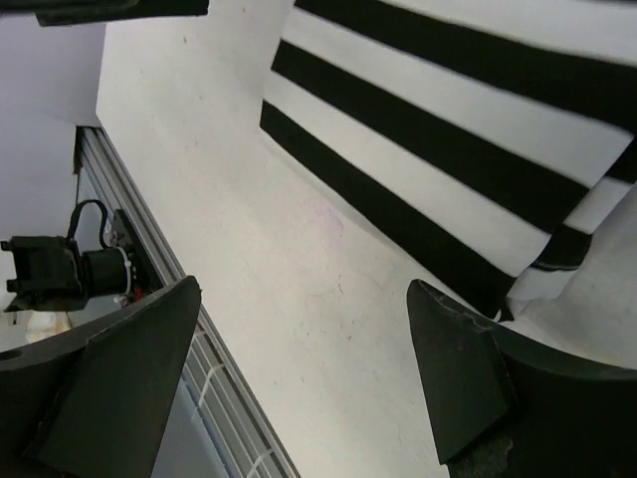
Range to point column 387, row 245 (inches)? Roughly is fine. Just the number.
9
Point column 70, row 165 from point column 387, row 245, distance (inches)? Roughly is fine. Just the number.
28
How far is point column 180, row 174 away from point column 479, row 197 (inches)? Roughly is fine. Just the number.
14
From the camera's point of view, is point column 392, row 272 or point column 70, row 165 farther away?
point column 70, row 165
